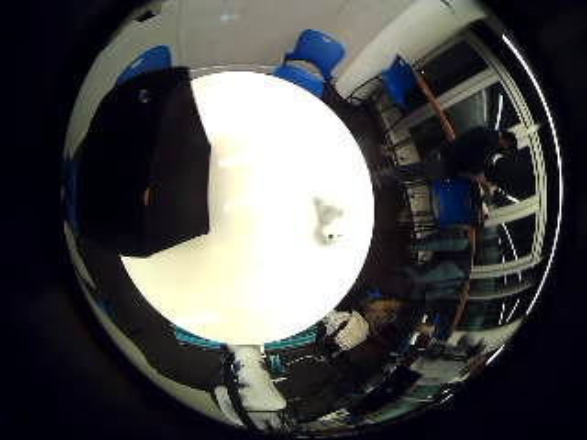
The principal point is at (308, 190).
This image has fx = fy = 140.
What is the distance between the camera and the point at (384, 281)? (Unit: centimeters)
145.2 cm.

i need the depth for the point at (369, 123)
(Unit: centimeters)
213.4 cm.

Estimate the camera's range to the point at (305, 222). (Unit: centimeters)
44.6 cm.

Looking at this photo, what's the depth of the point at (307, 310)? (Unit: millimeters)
370 mm.

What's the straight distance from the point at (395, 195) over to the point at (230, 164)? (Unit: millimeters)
2231 mm.

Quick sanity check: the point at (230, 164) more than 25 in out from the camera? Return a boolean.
False

